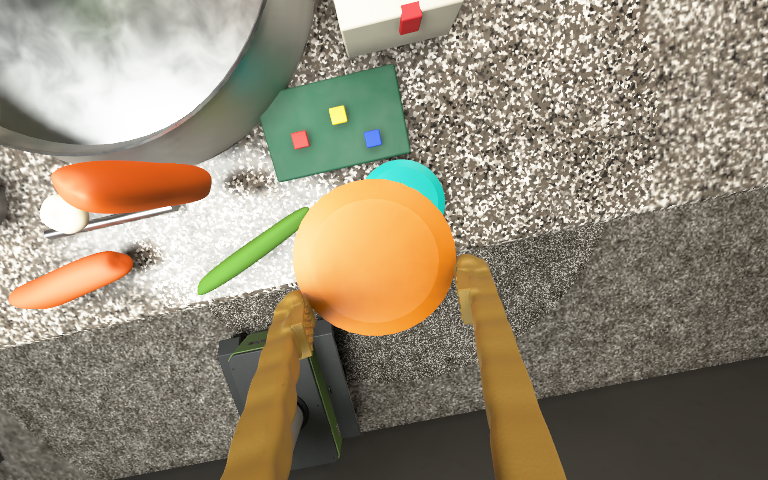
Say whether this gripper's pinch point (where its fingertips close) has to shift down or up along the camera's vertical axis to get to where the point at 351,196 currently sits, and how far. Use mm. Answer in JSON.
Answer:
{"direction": "up", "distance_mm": 53}

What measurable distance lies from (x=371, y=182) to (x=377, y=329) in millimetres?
83

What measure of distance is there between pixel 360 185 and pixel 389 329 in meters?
0.08

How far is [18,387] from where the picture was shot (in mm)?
1423

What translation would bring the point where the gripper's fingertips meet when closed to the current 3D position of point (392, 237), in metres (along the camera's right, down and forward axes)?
(0.005, -0.032, -0.017)

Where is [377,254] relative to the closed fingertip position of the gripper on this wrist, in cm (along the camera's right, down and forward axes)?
(-0.3, -2.3, -1.5)

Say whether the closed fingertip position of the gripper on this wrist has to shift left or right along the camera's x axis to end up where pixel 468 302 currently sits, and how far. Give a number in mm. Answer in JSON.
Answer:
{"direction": "right", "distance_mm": 39}

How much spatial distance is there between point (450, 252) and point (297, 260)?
84mm

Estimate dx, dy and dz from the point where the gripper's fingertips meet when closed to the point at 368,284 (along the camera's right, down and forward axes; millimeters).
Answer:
(-8, -6, -11)

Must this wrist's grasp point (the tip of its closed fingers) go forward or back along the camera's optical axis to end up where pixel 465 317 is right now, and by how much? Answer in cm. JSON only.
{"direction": "back", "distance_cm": 3.7}

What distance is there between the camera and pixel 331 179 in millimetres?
433

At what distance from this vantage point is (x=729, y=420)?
117.3cm

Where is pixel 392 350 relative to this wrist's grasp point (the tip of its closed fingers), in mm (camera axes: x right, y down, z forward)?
(42, 501, 1225)

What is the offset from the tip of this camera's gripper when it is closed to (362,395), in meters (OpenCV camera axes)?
(-0.107, 0.747, 1.279)

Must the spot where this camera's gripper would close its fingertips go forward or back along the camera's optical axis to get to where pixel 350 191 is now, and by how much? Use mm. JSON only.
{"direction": "back", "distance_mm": 21}

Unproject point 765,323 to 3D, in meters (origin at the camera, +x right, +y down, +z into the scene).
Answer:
(1.818, 0.398, 1.381)

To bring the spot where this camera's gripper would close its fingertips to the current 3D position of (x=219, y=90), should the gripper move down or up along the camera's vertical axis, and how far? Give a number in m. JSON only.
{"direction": "up", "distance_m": 0.203}

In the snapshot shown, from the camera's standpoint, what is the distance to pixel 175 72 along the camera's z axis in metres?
0.39

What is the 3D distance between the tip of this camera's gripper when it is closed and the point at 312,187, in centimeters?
30.6

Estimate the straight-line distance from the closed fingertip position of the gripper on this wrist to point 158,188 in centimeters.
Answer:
26.0
